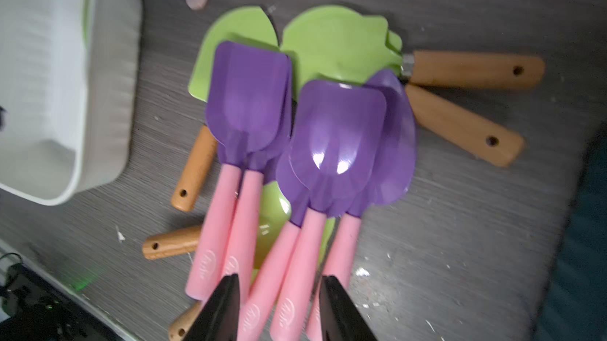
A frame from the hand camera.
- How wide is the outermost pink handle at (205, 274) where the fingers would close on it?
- 2.2cm
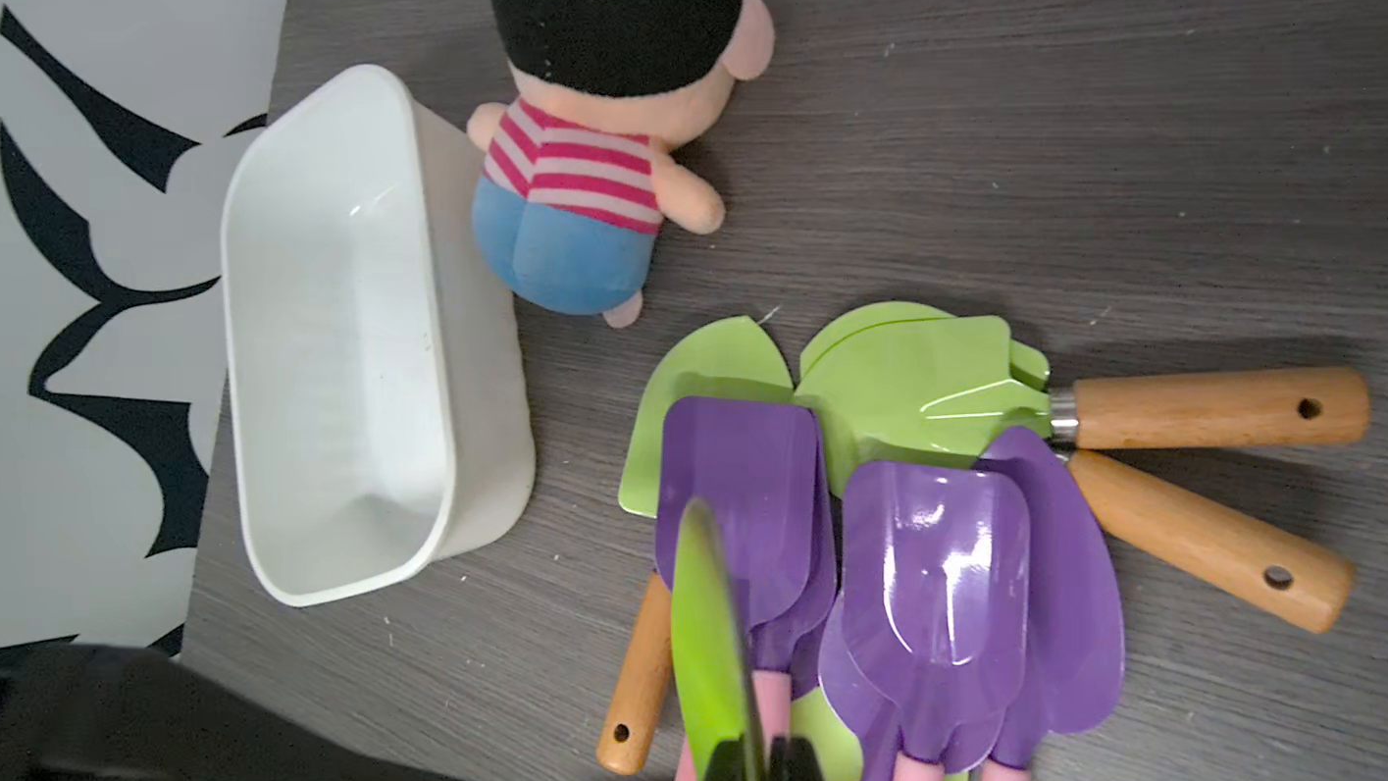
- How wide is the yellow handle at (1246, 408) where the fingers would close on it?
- 2.2cm
